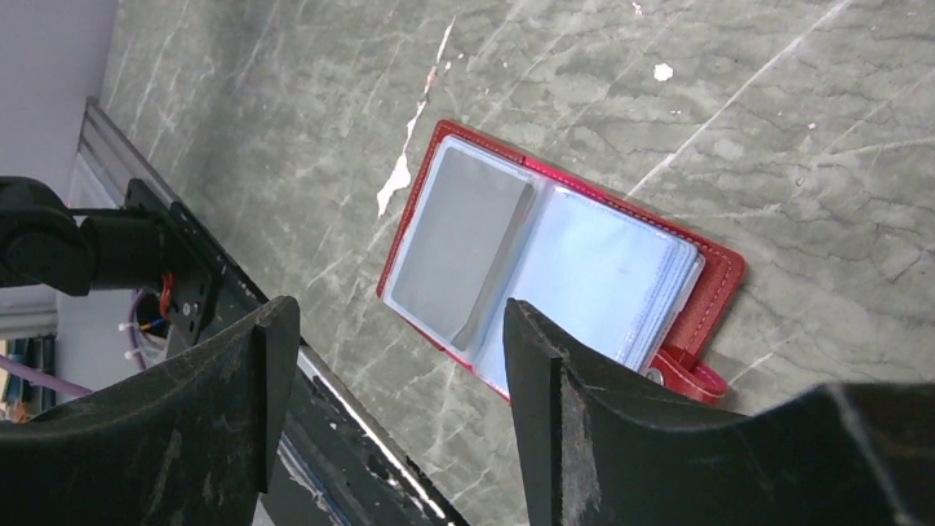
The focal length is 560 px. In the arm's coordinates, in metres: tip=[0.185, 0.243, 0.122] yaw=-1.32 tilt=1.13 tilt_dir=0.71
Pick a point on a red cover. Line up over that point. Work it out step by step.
Red cover: at (691, 378)
Where the gripper would land: (583, 300)
Error right in the image ≈ 0.042 m
Error up in the image ≈ -0.025 m
Image right, in the arm's axes = (cos(yaw), sin(yaw)) = (cos(-1.32), sin(-1.32)) = (0.248, -0.969)
Image up, in the arm's axes = (-sin(yaw), cos(yaw)) = (0.969, 0.248)
Move = error right × image right + error up × image up = 0.042 × (0.248, -0.969) + (-0.025) × (0.969, 0.248) = (-0.014, -0.047) m
Goal = tip + move = (0.185, 0.243) + (-0.014, -0.047) = (0.171, 0.196) m
Distance to move = √((-0.014)² + (-0.047)²) = 0.049 m
Lined up to begin with (within 0.02 m)? 0.049 ≥ 0.02, so no
